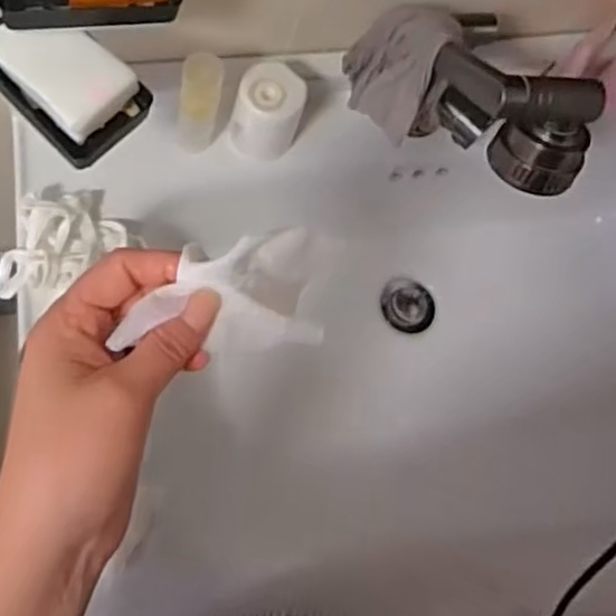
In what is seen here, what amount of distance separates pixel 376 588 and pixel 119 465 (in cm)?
50.9

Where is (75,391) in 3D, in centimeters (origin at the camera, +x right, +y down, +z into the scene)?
(-9.2, 3.2, 28.8)

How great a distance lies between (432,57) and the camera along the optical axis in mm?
518

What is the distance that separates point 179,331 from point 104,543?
0.087 metres

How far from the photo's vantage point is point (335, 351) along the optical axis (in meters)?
0.820

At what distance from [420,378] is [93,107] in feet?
1.684

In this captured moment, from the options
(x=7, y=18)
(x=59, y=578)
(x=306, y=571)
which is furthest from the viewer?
(x=306, y=571)

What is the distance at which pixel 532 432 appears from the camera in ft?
2.734

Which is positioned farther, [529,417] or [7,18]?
[529,417]

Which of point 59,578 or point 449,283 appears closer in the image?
point 59,578

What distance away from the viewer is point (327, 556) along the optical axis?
0.753 m

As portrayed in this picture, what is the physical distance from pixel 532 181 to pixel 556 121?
0.045 m

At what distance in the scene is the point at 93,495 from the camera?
28.5 cm

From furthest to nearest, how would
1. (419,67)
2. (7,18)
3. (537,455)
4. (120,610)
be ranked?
1. (537,455)
2. (120,610)
3. (419,67)
4. (7,18)

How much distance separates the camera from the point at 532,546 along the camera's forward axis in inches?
32.00

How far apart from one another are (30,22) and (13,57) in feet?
0.108

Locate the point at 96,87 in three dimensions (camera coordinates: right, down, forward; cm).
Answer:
(-14.5, -15.2, 47.0)

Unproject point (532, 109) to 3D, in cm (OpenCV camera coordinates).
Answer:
(13.1, -12.0, 44.5)

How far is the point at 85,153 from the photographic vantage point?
488 millimetres

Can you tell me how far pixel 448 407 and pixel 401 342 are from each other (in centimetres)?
8.0

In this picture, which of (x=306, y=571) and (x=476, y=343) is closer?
(x=306, y=571)

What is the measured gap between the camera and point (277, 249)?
32.7cm

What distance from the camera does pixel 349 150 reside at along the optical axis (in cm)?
75.8
